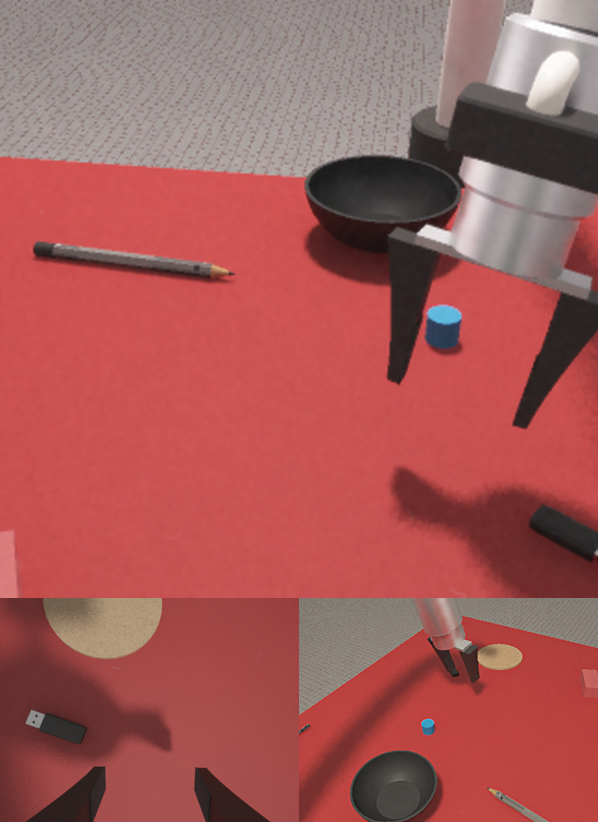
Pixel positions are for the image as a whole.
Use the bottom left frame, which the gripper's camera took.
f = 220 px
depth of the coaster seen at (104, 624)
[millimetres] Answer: 189 millimetres
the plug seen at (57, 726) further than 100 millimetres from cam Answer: yes
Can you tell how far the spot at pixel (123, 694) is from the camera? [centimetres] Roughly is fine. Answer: 19 centimetres
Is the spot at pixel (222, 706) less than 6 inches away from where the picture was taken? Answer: no
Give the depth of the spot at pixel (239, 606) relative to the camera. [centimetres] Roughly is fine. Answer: 21 centimetres
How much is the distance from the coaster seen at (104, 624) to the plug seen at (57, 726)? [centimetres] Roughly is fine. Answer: 10 centimetres
